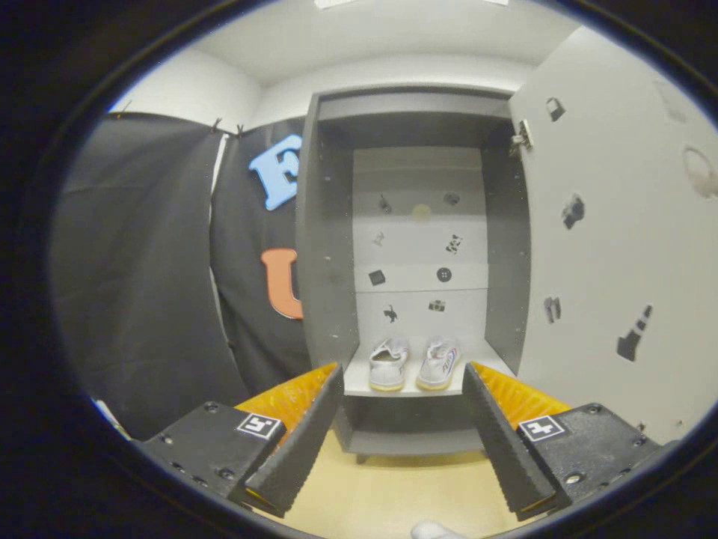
Is the camera more than 300 millimeters away from the shoe cabinet at column 410, row 247?
Options: Yes | No
Yes

Find the real distance, not the image one, between the point at column 218, row 149 and the shoe cabinet at column 410, row 247.
Options: 780 millimeters | 516 millimeters | 1180 millimeters | 1784 millimeters
1180 millimeters

Looking at this photo, what's the depth of the point at column 443, row 200?
Options: 1241 millimeters | 603 millimeters
603 millimeters

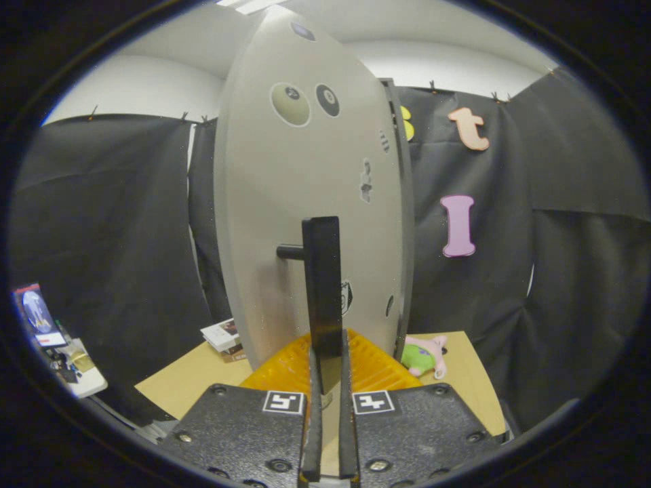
Is the camera more than 370 millimeters away from the tan counter at column 192, row 383?
Options: Yes | No
Yes

Find the real distance, not the image one, between the point at column 159, row 207 and the tan counter at column 192, row 383.
Options: 1517 millimeters | 1024 millimeters
1024 millimeters

Looking at this photo, what's the depth of the point at column 203, row 250?
Options: 573 millimeters | 1129 millimeters
1129 millimeters

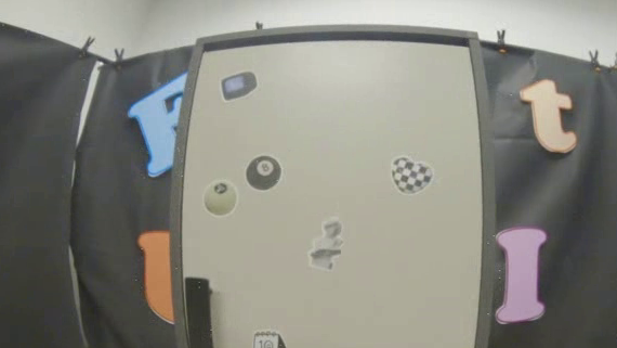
Is the camera more than 690 millimeters away from the cabinet door at column 349, row 295?
Options: Yes | No
No

Find the real distance, not the image one, between the point at column 449, row 323 and the cabinet door at column 349, row 295.
Options: 246 millimeters | 123 millimeters | 87 millimeters | 174 millimeters
123 millimeters

Looking at this photo, what's the depth of the point at column 101, row 318?
Options: 421 millimeters | 620 millimeters | 915 millimeters | 285 millimeters
915 millimeters

